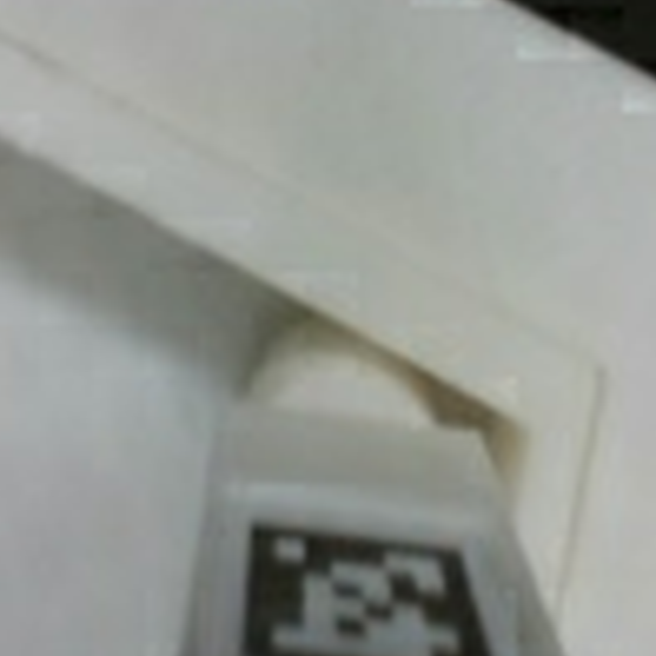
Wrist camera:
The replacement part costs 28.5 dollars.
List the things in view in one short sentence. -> A grey piece with a black-and-white square marker, a rounded white object behind it, pale flat surfaces with a raised edge, and a dark area in the top right corner.
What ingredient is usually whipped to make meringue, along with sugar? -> Egg whites
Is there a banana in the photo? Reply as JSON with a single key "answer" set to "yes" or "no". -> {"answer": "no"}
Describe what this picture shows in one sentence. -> A blurry close-up shows a grey piece bearing a black-and-white square marker, held near a rounded white object by the corner of a pale raised edge.
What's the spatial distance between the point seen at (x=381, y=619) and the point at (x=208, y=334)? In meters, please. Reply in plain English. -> I'd say 0.071m.
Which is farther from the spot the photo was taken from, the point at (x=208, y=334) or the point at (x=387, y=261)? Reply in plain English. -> The point at (x=208, y=334) is further.
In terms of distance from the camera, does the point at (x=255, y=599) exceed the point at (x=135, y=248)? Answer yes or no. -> No
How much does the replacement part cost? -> 28.5 dollars
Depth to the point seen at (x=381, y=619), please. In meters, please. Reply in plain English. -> 0.087m.
